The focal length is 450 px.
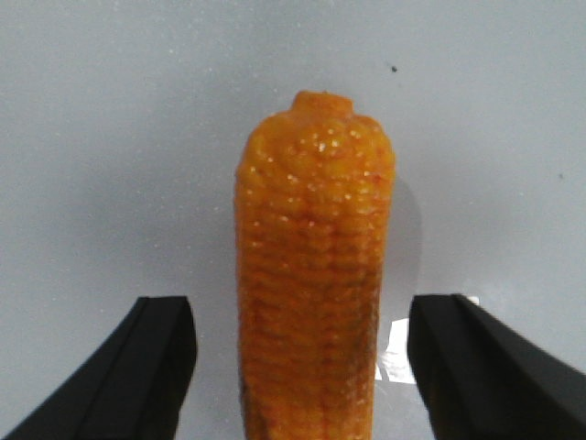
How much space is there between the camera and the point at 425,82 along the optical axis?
14.9cm

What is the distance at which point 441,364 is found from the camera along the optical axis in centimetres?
8.8

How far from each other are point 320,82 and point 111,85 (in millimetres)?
73

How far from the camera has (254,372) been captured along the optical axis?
126 mm

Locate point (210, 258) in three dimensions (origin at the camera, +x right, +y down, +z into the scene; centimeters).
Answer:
(-2.9, 1.8, 16.2)

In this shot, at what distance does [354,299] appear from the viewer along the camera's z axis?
0.12 meters

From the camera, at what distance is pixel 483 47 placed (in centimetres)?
14.6

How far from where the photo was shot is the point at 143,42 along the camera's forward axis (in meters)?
0.16

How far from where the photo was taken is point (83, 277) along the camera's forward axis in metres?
0.17

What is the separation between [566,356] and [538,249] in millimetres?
37

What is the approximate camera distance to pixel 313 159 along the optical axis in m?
0.11

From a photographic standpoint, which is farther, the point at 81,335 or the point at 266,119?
the point at 81,335

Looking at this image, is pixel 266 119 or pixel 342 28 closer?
pixel 266 119

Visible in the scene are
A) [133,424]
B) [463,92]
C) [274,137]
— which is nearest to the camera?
[133,424]

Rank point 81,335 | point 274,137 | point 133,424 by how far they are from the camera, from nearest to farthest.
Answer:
point 133,424 < point 274,137 < point 81,335

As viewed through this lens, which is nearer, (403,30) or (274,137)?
(274,137)

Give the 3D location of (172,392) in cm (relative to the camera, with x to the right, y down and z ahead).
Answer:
(-2.4, 3.7, 9.2)

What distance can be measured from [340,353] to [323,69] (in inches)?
3.58

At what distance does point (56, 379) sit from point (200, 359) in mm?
57

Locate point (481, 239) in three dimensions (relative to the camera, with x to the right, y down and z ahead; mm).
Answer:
(64, 10, 152)

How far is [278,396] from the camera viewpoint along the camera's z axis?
0.407 feet

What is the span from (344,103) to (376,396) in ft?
0.34

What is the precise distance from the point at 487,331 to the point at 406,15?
10.5 cm
